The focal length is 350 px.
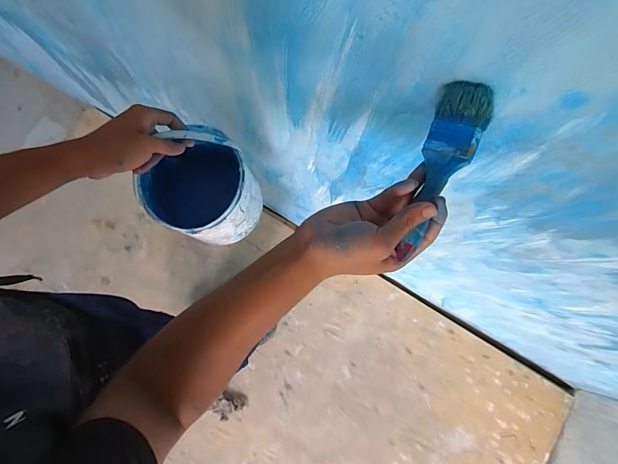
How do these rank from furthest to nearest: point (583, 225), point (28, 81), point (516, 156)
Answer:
point (28, 81)
point (583, 225)
point (516, 156)

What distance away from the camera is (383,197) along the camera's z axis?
372mm

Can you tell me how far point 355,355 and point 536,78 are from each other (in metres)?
1.138

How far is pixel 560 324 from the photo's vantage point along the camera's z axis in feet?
2.811

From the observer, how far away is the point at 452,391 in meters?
1.294

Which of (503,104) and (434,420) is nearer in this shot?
(503,104)

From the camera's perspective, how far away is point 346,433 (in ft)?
4.139

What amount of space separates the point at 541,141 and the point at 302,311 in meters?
1.036

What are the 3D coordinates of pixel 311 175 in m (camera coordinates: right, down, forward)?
(0.003, -0.129, 0.781)

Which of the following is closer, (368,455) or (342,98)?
(342,98)

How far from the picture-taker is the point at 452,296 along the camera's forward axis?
1.169m

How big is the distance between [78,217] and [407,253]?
4.723 ft

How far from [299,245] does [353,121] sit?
0.235 meters

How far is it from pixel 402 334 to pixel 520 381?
0.417 m

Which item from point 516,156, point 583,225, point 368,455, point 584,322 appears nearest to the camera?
point 516,156

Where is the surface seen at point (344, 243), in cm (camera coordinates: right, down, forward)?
(3.2, 1.0, 33.0)

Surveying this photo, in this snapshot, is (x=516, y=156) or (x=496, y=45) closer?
(x=496, y=45)

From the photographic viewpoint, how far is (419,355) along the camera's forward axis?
1307 millimetres

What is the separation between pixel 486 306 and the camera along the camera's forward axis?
3.463 ft

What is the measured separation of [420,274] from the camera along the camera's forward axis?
3.600 ft

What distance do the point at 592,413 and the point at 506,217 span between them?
107.4 cm

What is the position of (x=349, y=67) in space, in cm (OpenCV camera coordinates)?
(4.6, -19.1, 40.0)

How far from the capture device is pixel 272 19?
0.385m
